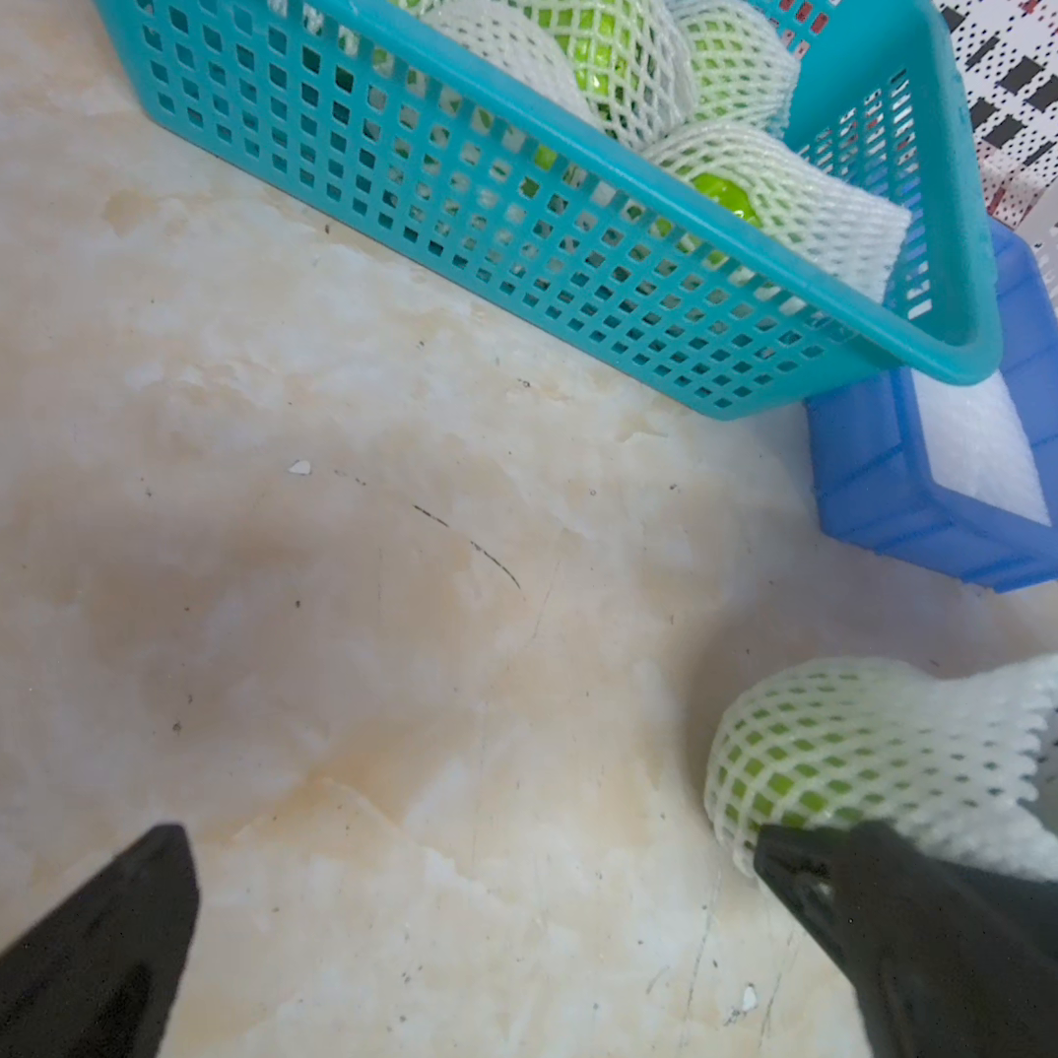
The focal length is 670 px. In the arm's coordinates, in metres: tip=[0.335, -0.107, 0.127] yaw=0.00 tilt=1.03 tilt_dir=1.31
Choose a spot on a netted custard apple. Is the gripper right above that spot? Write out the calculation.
Netted custard apple: at (816, 772)
Going straight down, the gripper lands at: (359, 870)
Offset right in the image ≈ 0.115 m
Offset up in the image ≈ 0.022 m
Image right, in the arm's axes = (cos(yaw), sin(yaw)) = (cos(0.00), sin(0.00)) = (1.000, 0.000)
Image up, in the arm's axes = (-sin(yaw), cos(yaw)) = (0.000, 1.000)
Move = offset right × image right + offset up × image up = 0.115 × (1.000, 0.000) + 0.022 × (0.000, 1.000) = (0.115, 0.022) m
Target = tip + move = (0.335, -0.107) + (0.115, 0.022) = (0.450, -0.085) m
Distance to move = √(0.115² + 0.022²) = 0.117 m
Lined up (within 0.02 m)? 0.117 ≥ 0.02, so no
